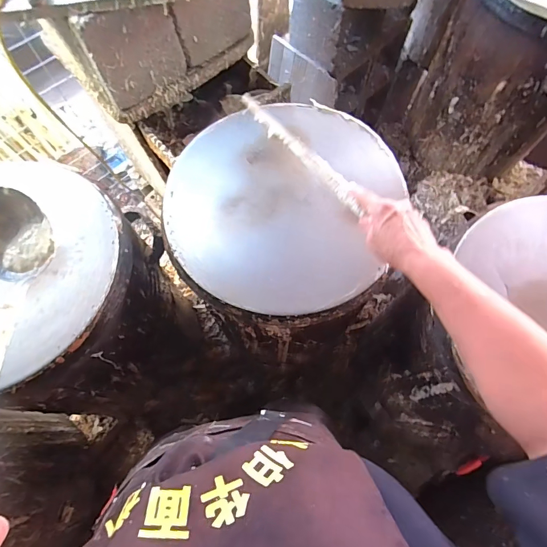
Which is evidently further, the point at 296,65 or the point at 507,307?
the point at 296,65

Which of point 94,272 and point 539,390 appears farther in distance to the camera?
point 94,272

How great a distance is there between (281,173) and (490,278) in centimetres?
34.3

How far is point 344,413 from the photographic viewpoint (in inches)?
44.87

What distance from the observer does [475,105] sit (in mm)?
935

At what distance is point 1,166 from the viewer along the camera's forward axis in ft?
2.08

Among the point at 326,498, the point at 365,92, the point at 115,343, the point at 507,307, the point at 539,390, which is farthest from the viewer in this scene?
the point at 365,92

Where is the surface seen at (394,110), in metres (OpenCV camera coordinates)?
(0.507, -0.686, 1.552)

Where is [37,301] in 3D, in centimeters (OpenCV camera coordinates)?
(-32.7, 3.8, 51.2)

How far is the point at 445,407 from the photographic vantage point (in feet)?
1.87

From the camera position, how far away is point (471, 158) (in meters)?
1.06

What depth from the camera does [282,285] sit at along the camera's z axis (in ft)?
1.74

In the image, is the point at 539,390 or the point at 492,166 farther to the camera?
the point at 492,166

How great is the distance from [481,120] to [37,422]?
131.9cm

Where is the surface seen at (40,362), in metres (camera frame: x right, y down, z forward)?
(-0.308, 0.117, 0.488)

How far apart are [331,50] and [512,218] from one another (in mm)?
747

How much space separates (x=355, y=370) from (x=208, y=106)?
0.81m

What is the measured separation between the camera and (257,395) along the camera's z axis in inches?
46.29

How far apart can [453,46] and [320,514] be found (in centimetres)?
106.9

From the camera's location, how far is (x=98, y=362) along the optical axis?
1.890ft

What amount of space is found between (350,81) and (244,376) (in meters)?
1.02

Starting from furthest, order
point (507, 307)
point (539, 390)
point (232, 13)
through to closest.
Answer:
point (232, 13), point (507, 307), point (539, 390)

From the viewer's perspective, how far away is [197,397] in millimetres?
1140
